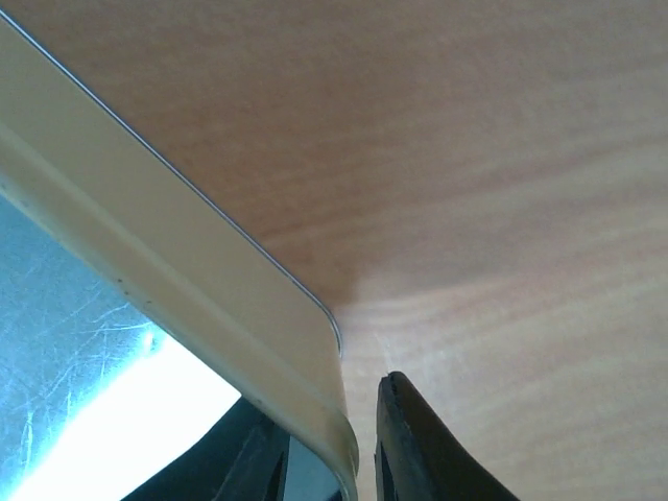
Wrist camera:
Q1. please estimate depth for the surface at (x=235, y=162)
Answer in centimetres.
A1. 10.6 cm

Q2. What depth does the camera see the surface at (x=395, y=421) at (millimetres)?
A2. 71 mm

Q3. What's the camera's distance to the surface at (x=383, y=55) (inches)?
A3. 4.0 in

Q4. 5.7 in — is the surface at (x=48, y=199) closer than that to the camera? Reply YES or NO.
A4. YES

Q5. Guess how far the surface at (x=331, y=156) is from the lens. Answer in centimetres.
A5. 10.7 cm

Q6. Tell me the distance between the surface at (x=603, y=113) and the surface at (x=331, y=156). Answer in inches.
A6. 2.9 in

